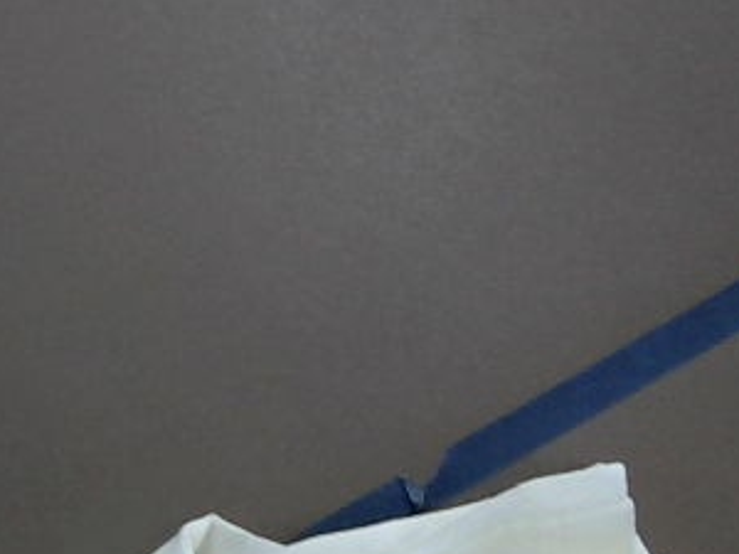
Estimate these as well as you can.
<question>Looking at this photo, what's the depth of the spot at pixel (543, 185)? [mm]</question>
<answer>Estimated at 280 mm.</answer>
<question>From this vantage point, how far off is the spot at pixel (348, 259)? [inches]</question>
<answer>10.9 in or so.</answer>
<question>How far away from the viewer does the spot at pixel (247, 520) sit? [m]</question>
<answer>Close to 0.250 m.</answer>
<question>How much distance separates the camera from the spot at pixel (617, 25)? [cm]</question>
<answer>It's about 29.8 cm away.</answer>
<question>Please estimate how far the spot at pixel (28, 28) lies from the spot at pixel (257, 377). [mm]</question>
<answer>Somewhere around 124 mm.</answer>
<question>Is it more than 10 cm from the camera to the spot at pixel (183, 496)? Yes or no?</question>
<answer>Yes</answer>
